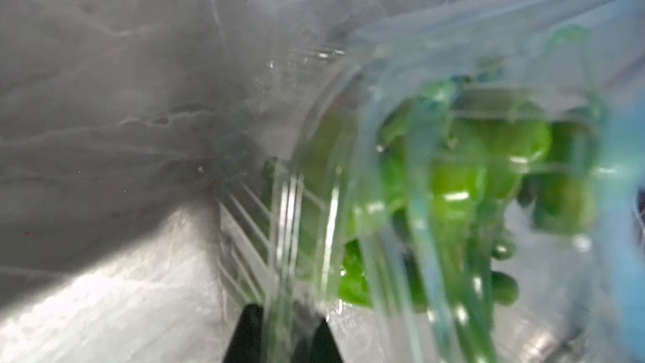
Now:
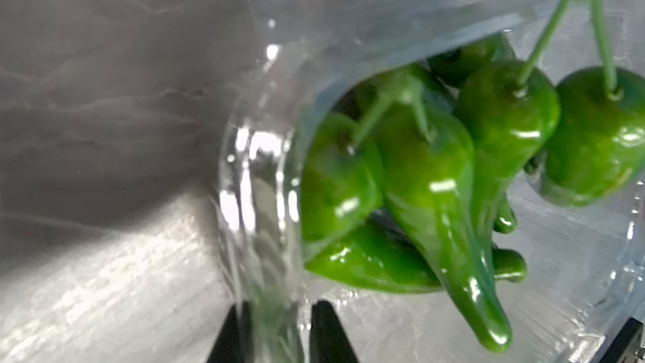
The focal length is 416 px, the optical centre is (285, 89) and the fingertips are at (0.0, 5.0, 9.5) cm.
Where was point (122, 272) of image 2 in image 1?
[73, 320]
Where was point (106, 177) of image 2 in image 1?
[57, 216]
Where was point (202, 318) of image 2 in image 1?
[162, 362]
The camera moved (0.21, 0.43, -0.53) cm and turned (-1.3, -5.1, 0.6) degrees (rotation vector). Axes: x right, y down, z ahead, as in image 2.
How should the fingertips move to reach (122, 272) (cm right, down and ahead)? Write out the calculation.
Same point in image 1: (73, 320)
Lens distortion: small
With the camera's turn undone = (73, 320) rotated by (1.3, 5.1, -0.6) degrees = (122, 301)
Parallax in y = 301 - 272 = 29 px
Pixels from centre = 301 - 89 = 212 px
Depth = (focal length * move down - pixels from centre * move ahead) / parallax = (416 * 0.43 - 212 * (-0.53)) / 29 = (178.88 - (-112.36)) / 29 = 291.24 / 29 = 10.0 cm
Right of the camera: about -3.9 cm
Down from the camera: about 4.1 cm
From the fingertips = (right, down, depth) - fingertips = (-3.9, 4.1, 10.0) - (0.0, 5.0, 9.5) = (-3.9, -0.9, 0.5) cm
Between the fingers? maybe
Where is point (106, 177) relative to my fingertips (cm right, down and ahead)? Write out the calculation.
Same point in image 1: (57, 216)
Lens distortion: small, but non-square pixels can throw off triangulation
Depth by eye: about 10.1 cm
Right of the camera = (x - centre x) * depth / focal length = (106 - 285) * 10.1 / 416 = -4.3 cm
Down from the camera = (y - centre y) * depth / focal length = (177 - 89) * 10.1 / 416 = 2.1 cm
From the fingertips = (right, down, depth) - fingertips = (-4.3, 2.1, 10.1) - (0.0, 5.0, 9.5) = (-4.3, -2.9, 0.6) cm
Between the fingers? no
